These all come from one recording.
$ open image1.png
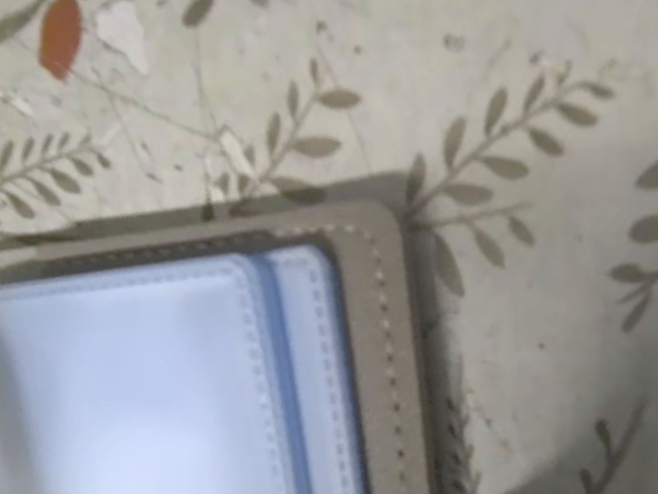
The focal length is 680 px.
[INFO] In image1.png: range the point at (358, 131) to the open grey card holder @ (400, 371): 30 mm
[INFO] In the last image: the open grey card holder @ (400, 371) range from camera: 88 mm
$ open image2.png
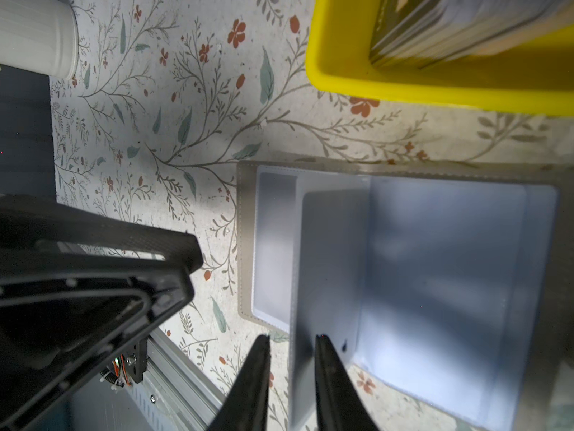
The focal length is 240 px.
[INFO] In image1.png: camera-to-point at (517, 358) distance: 84 mm
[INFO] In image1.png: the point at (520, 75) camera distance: 83 mm
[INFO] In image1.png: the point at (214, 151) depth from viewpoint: 103 mm
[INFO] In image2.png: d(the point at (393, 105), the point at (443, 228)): 57 mm
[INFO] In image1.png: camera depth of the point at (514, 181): 83 mm
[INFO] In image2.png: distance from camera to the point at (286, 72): 144 mm
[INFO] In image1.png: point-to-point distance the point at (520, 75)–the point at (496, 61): 3 mm
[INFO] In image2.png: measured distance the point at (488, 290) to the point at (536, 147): 53 mm
